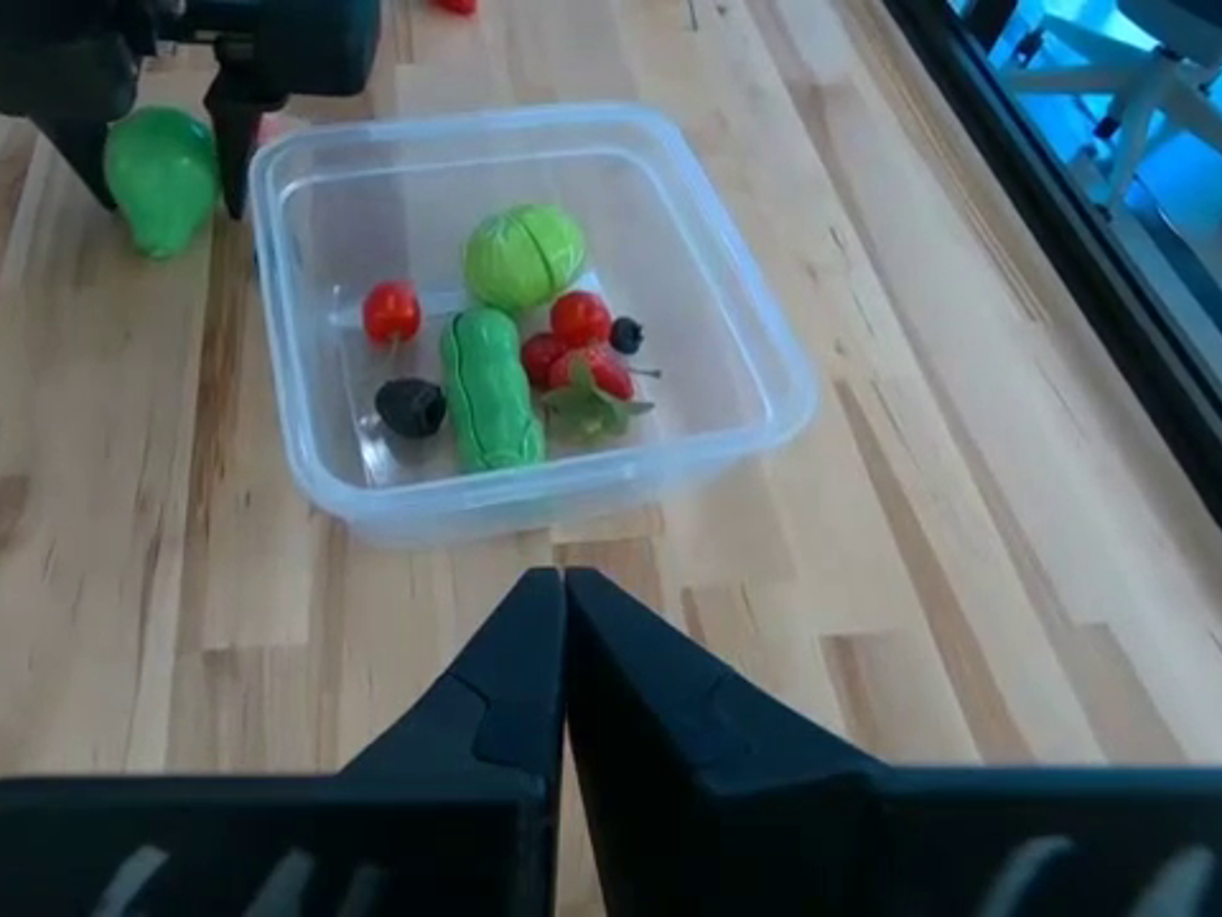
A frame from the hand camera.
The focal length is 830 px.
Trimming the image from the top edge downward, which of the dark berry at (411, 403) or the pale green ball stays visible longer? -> the dark berry
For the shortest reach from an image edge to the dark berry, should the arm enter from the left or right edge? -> left
